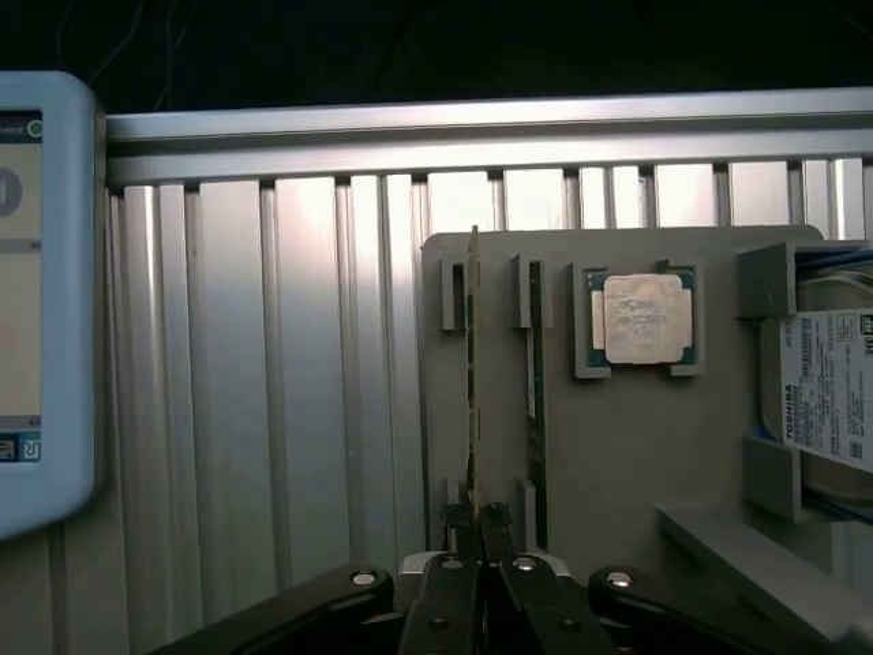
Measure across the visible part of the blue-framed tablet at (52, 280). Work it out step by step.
Real size ≈ 20.8 cm
Edges: (52, 73), (52, 521)
Size in pixels = 521 - 73 = 448 px
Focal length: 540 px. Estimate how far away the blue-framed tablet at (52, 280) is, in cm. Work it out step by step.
Distance = focal length · real size / size in pixels = 540 · 20.8 / 448 = 25.1 cm
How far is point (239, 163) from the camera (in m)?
0.282
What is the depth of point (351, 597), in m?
0.090
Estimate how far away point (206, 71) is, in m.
1.113
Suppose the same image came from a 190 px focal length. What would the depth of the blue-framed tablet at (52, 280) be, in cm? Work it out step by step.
Distance = focal length · real size / size in pixels = 190 · 20.8 / 448 = 8.8 cm
